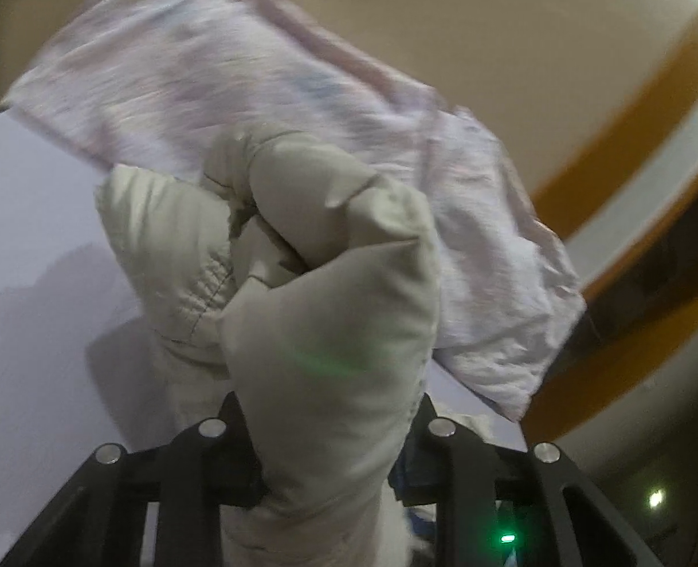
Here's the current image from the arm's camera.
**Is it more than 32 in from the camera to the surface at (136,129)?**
no

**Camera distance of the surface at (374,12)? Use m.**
about 0.446 m

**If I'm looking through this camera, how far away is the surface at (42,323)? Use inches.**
about 7.2 in

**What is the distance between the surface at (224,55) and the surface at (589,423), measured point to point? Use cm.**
about 197.8 cm

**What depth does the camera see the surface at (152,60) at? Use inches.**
about 12.4 in

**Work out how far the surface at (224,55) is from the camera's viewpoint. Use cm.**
about 34.0 cm

